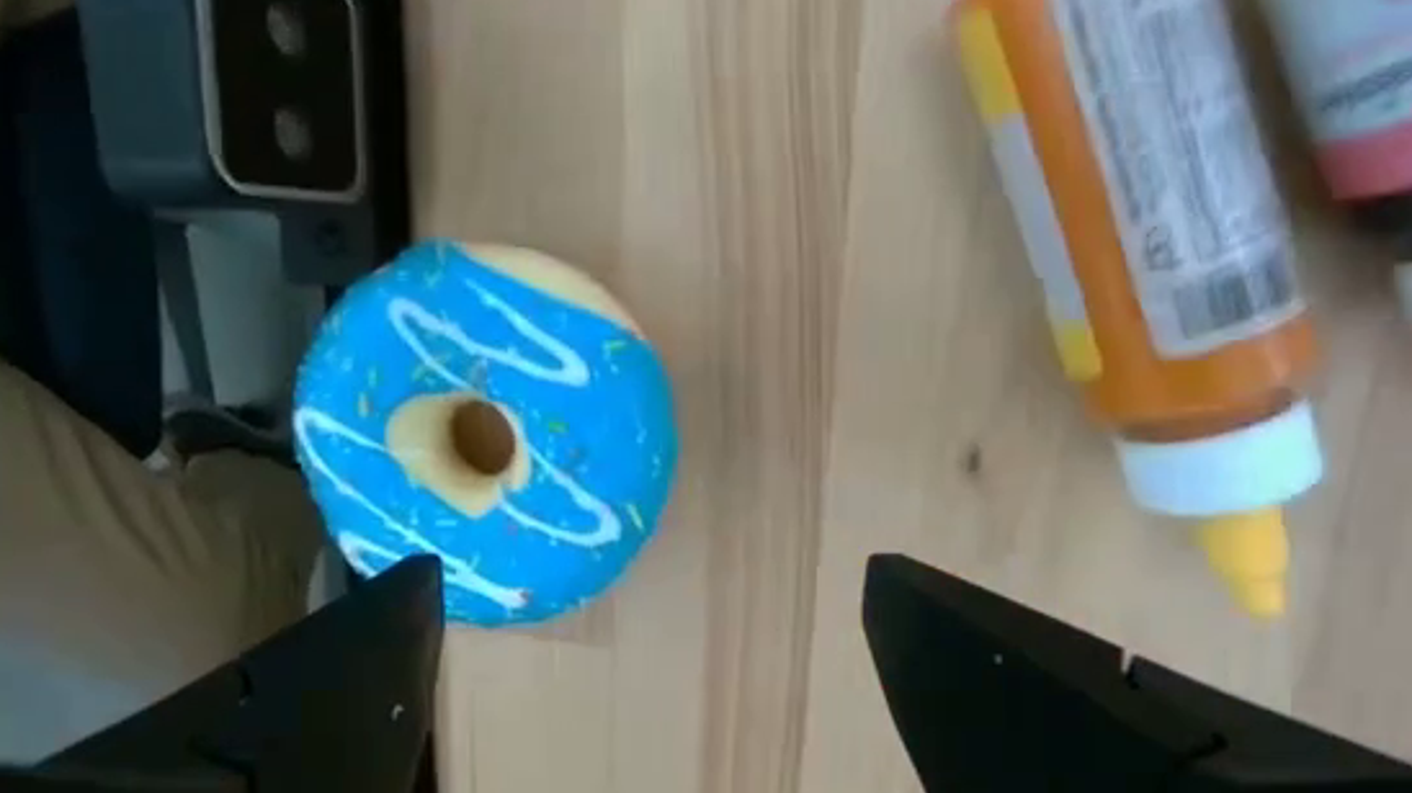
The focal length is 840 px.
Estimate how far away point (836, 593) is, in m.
0.188
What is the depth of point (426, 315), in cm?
16.6
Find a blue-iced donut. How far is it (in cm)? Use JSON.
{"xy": [483, 418], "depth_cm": 18.2}
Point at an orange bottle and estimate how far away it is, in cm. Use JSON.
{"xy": [1101, 68], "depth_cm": 12.6}
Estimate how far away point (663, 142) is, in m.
0.174
